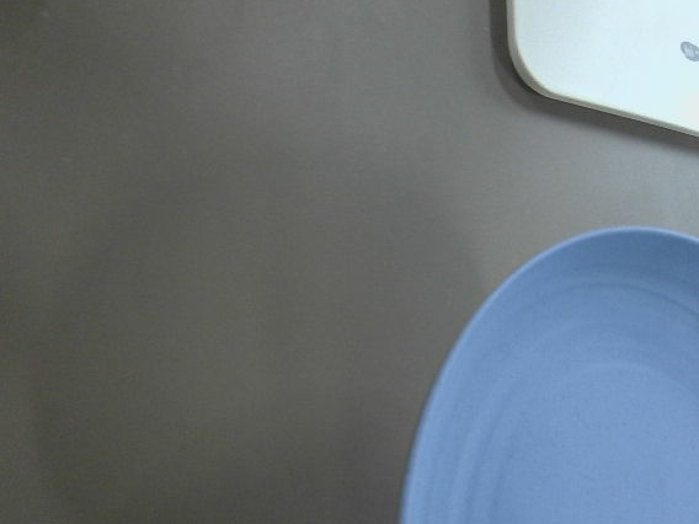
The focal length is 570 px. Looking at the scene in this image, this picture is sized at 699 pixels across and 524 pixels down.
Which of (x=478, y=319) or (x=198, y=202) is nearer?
(x=478, y=319)

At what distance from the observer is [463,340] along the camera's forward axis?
0.605ft

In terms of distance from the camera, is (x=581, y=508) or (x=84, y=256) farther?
(x=84, y=256)

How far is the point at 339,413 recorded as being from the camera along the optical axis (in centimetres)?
28.5

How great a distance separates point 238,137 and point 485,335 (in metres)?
0.162

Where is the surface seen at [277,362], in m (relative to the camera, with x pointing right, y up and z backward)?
(-0.035, -0.048, -0.276)

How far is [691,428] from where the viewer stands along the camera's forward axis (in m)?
0.222

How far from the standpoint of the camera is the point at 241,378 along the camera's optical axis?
0.267m

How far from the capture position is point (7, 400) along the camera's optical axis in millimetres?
224

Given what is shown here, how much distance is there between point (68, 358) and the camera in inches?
9.30

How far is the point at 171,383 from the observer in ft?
0.829

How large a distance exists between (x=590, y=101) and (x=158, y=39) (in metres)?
0.281

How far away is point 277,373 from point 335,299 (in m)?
0.048

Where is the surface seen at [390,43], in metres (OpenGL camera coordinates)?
(0.024, 0.127, -0.334)

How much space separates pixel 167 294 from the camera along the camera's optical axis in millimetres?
258

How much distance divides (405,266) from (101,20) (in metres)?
0.191

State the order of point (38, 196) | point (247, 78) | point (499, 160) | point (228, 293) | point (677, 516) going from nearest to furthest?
point (677, 516)
point (38, 196)
point (228, 293)
point (247, 78)
point (499, 160)

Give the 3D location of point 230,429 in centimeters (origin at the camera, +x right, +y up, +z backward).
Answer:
(-5.4, -7.7, -26.1)

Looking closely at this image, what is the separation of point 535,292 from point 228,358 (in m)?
0.142

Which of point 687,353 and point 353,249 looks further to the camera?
point 353,249

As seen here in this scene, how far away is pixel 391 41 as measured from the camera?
33.5cm

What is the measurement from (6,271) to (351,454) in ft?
0.574

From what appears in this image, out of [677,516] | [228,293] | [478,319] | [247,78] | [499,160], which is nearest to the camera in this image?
[478,319]
